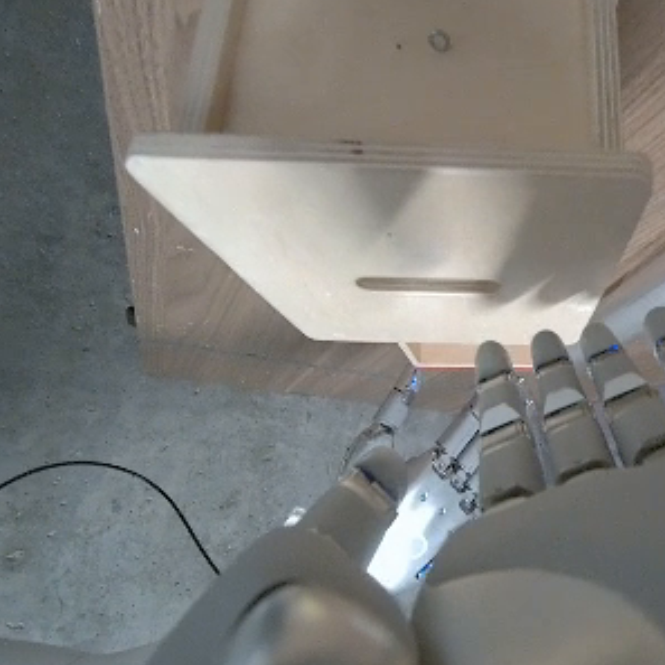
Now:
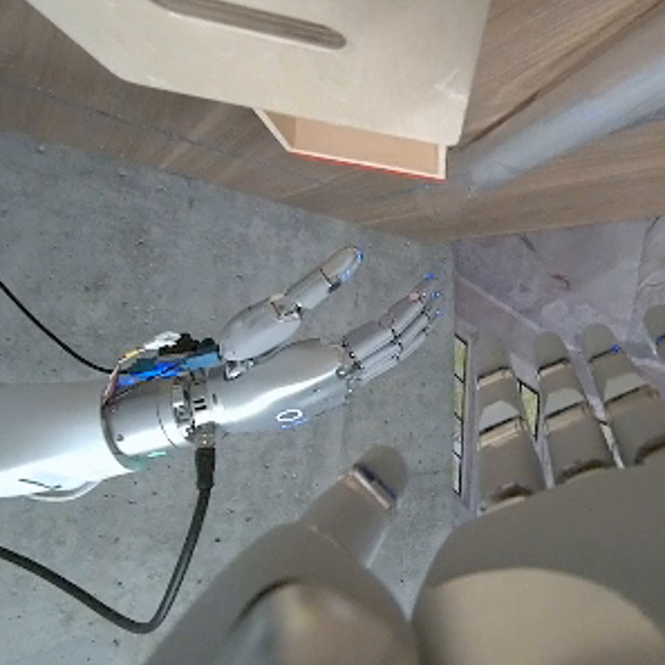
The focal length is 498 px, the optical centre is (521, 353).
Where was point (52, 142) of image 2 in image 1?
[205, 384]
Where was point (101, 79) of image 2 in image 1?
[256, 331]
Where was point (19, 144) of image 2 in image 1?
[181, 390]
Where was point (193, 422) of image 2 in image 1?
hidden
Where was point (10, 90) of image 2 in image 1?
[185, 350]
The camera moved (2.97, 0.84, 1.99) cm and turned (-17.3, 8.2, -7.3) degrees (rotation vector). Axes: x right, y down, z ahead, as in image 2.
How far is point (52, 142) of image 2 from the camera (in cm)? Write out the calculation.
Same point in image 1: (205, 384)
Lens distortion: small, but non-square pixels can throw off triangulation
Estimated depth ≈ 70.0 cm
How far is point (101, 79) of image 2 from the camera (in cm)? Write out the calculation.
Same point in image 1: (256, 331)
Lens distortion: small, but non-square pixels can throw off triangulation
Estimated depth ≈ 48.8 cm
